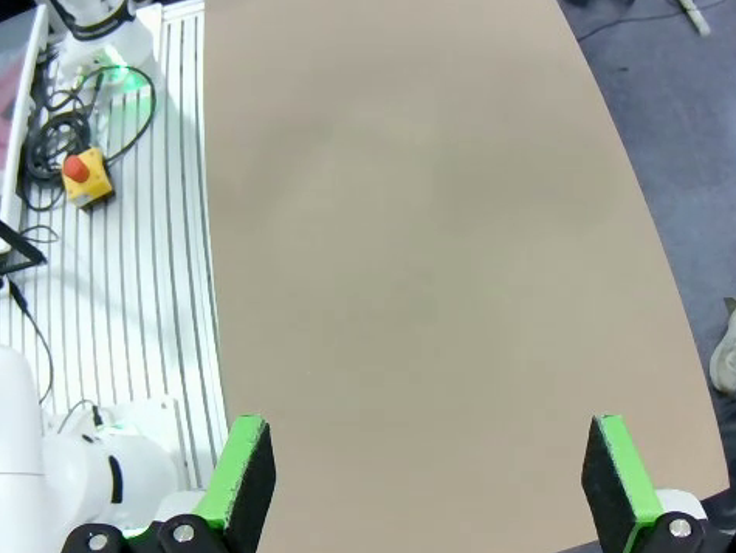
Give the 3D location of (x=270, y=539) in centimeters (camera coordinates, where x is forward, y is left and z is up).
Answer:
(59.9, 11.8, -30.5)

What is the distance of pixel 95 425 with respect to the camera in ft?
2.402

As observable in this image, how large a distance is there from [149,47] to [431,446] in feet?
2.980

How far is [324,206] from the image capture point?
73.4 centimetres

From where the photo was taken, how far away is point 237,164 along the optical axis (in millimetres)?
763

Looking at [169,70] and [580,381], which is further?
[169,70]

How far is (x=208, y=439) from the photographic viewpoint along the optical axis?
2.538 feet

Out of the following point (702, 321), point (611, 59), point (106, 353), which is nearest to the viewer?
point (106, 353)

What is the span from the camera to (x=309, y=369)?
665 mm

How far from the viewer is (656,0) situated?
202.2 cm

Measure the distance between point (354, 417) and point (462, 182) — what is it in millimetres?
340

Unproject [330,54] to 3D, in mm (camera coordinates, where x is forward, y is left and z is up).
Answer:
(821, 61, 342)

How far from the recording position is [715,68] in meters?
1.890

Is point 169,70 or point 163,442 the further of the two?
point 169,70

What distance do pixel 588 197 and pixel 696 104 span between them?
5.132ft

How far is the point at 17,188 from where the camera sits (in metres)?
0.932

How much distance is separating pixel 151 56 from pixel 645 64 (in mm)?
1801

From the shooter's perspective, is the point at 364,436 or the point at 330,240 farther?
the point at 330,240

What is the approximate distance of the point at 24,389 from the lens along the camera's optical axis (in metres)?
0.435

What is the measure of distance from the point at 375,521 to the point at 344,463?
7.6 centimetres

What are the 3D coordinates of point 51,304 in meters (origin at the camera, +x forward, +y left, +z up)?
(0.857, 0.544, -0.045)

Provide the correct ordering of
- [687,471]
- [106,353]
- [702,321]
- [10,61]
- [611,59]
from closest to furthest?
1. [687,471]
2. [106,353]
3. [10,61]
4. [702,321]
5. [611,59]

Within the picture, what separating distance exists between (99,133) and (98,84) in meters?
0.098
